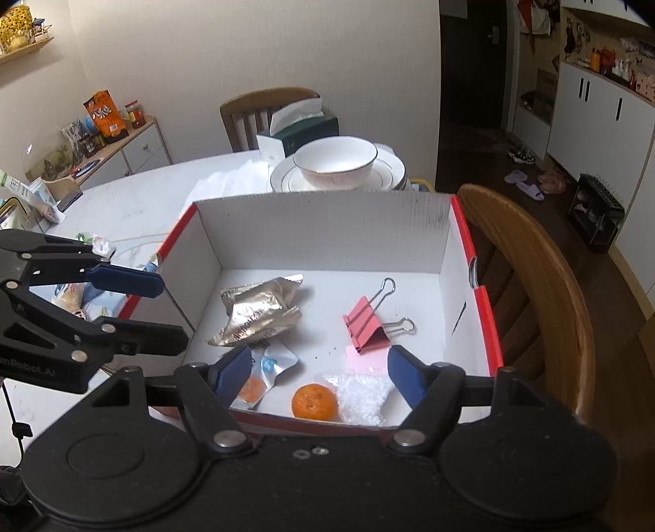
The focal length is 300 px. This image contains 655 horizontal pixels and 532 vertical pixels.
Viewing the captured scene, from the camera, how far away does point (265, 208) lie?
30.9 cm

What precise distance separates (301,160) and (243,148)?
1.022 meters

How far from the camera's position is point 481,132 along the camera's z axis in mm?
2354

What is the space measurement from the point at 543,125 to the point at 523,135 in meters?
0.373

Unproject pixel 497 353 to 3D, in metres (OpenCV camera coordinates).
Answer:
(0.103, 0.043, 0.153)

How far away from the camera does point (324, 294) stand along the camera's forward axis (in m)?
0.338

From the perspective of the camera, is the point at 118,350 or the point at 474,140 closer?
the point at 118,350

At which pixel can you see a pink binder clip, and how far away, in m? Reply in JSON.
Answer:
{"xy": [364, 323], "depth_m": 0.272}

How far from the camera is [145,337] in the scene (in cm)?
13.7

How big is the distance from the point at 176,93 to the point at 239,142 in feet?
1.294

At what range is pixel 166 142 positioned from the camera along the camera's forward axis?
1.250 meters

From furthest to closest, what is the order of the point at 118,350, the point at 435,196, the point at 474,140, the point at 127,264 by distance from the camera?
the point at 474,140
the point at 127,264
the point at 435,196
the point at 118,350

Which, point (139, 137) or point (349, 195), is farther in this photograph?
point (139, 137)

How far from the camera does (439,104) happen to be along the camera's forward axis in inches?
42.12

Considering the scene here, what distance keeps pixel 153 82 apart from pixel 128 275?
4.518ft

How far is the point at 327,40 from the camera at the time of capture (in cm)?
91.3

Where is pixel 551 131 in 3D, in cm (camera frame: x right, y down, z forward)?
(176.7, -113.5, 163.4)

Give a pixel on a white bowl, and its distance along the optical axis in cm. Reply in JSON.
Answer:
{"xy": [335, 161], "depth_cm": 42.5}

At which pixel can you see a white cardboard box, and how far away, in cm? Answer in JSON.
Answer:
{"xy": [328, 242], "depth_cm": 32.9}

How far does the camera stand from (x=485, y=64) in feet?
6.425

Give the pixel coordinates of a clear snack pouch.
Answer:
[266,368]

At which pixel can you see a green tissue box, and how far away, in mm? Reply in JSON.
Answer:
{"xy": [303, 129], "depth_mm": 515}

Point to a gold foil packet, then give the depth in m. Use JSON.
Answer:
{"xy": [258, 311], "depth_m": 0.276}
